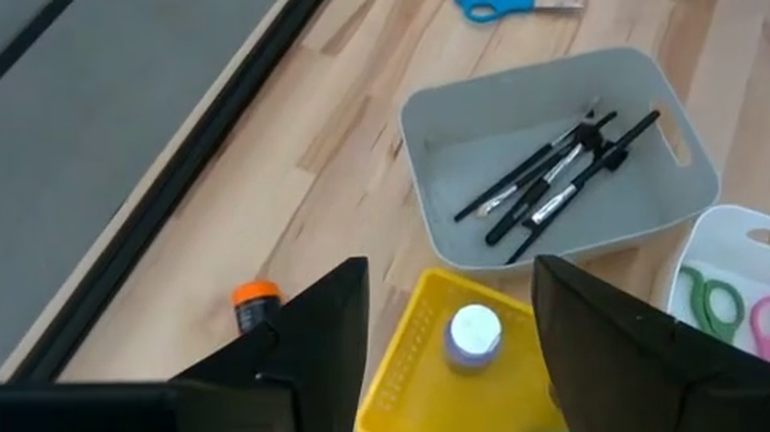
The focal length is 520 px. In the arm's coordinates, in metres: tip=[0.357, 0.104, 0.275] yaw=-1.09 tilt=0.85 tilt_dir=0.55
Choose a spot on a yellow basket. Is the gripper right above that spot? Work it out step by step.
Yellow basket: pixel (451, 420)
Going straight down, the gripper lands at: (460, 414)
Error right in the picture ≈ -0.007 m
Error up in the picture ≈ -0.004 m
Picture right, in the arm's axes = (cos(yaw), sin(yaw)) = (cos(-1.09), sin(-1.09)) = (0.462, -0.887)
Picture up, in the arm's axes = (-sin(yaw), cos(yaw)) = (0.887, 0.462)
Move = error right × picture right + error up × picture up = -0.007 × (0.462, -0.887) + (-0.004) × (0.887, 0.462) = (-0.007, 0.004) m
Goal = tip + move = (0.357, 0.104) + (-0.007, 0.004) = (0.350, 0.108) m
Distance to move = √((-0.007)² + 0.004²) = 0.008 m
Lined up (within 0.02 m)? 0.008 < 0.02, so yes
